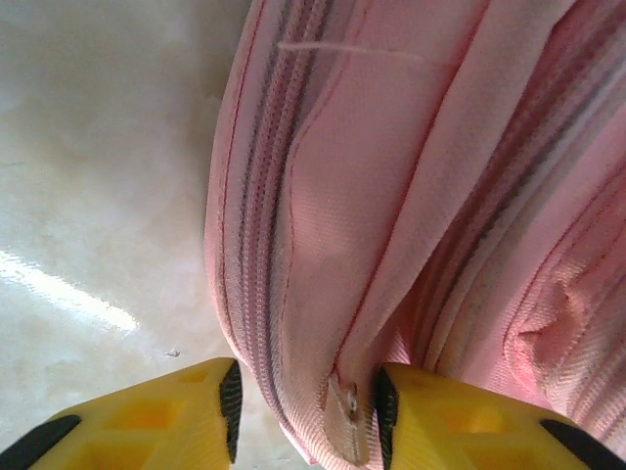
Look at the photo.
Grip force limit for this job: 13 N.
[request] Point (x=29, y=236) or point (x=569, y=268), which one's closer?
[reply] point (x=569, y=268)
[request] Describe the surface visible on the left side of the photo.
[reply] Shiny, pale, marbled surface, possibly tile
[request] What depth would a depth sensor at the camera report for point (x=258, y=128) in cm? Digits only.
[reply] 9.2
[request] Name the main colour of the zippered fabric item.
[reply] Pink
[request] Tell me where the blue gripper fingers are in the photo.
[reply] At the bottom; they're yellow and black, not blue
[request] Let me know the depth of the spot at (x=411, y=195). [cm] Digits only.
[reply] 7.3
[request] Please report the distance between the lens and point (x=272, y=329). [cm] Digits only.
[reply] 9.0
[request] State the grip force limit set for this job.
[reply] 13 N
